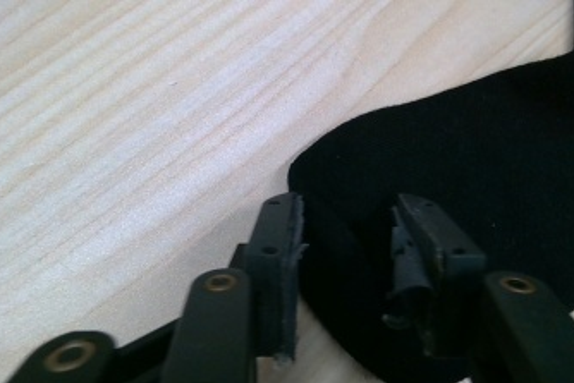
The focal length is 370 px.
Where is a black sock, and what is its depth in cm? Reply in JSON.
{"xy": [540, 150], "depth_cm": 11.8}
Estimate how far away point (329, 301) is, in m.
0.093
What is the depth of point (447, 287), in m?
0.071
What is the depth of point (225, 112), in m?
0.120
